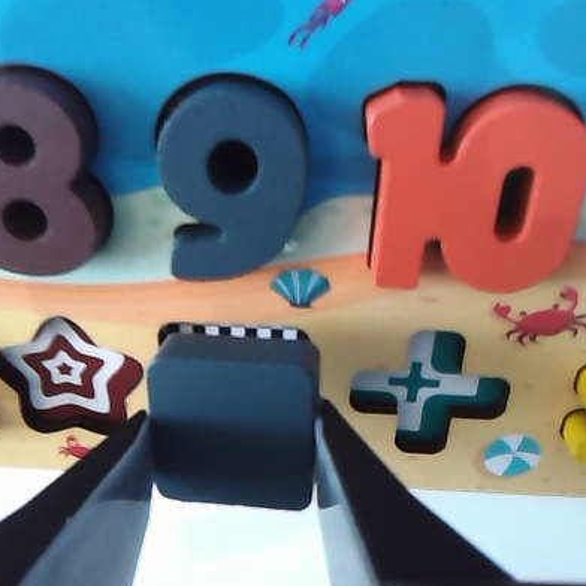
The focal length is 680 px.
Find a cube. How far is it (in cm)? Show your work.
Pixel: (232, 411)
Opposite edges: (148, 413), (316, 419)
Apparent size = sqrt((316 - 148)**2 + (419 - 413)**2) = 168 px
Real size ~ 2.9 cm
Distance from the camera = focal length * real size / apparent size = 680 * 2.9 / 168 = 11.7 cm
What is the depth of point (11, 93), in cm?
11.9
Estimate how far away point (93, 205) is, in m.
0.131
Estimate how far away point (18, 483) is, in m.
0.186
